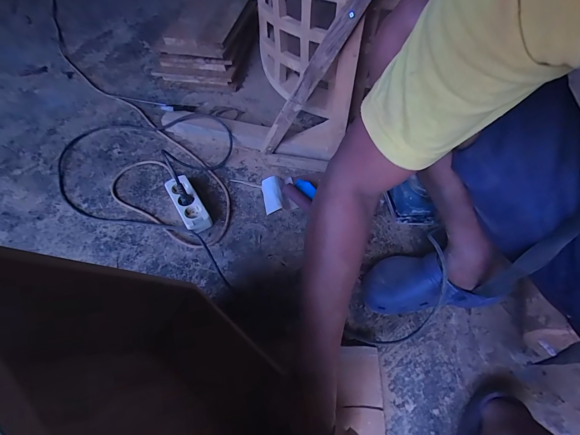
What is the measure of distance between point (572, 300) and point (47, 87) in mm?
1417

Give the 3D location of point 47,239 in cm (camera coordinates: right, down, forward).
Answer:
(-55.0, 5.0, 69.5)

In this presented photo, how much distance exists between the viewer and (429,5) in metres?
0.226

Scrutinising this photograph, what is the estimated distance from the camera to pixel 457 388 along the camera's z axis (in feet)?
1.712

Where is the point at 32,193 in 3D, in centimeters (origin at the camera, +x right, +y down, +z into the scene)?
(-64.4, -6.1, 76.7)

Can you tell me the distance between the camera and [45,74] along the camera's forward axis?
3.518ft

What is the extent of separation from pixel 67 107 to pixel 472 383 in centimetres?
124.9

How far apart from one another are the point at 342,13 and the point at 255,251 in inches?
18.66

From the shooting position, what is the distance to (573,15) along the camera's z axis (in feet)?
0.535

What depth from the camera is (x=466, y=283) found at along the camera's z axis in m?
0.537

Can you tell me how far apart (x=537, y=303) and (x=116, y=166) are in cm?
96.2

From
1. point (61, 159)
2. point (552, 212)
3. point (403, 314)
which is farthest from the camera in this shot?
point (61, 159)

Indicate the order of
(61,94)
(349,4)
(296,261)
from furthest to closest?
1. (61,94)
2. (296,261)
3. (349,4)

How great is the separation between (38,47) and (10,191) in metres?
0.771

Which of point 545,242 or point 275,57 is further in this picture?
point 275,57

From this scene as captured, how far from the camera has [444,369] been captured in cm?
53.7

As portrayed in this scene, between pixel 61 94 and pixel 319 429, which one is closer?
pixel 319 429

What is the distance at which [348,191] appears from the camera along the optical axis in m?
0.344

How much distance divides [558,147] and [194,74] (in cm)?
95.4

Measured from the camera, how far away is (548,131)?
0.338m

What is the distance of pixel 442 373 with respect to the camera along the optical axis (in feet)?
1.753

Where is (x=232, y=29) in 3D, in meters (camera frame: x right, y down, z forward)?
(-0.182, -0.592, 0.965)
